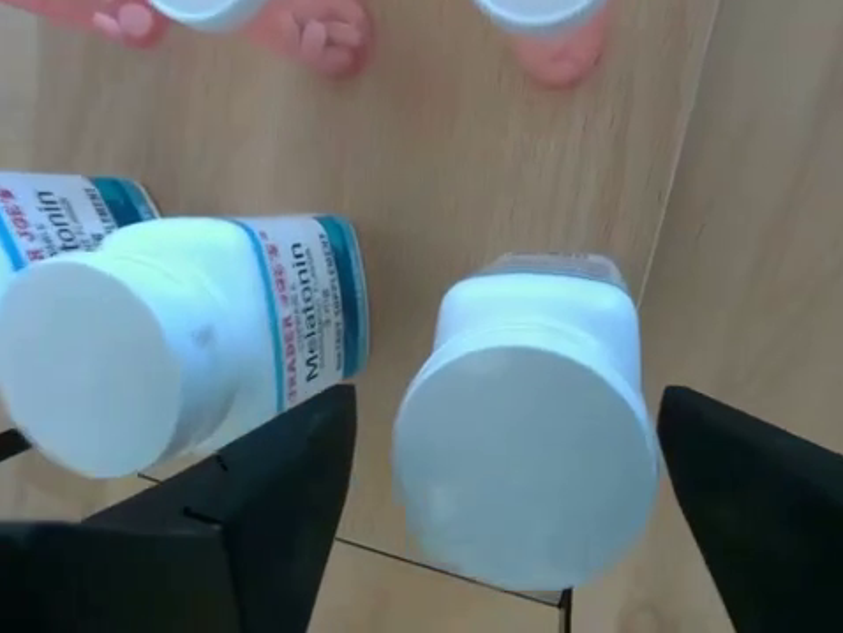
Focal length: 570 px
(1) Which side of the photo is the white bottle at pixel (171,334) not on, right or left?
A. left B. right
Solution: B
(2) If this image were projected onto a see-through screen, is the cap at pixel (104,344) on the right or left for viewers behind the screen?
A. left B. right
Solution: B
